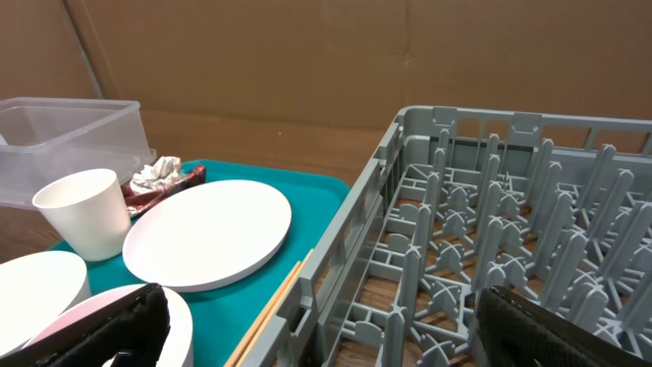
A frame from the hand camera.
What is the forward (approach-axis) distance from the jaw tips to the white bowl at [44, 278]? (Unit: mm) About 172 mm.
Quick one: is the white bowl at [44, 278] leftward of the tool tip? Yes.
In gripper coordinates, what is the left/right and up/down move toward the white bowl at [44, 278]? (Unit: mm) 267 mm to the left; 143 mm down.
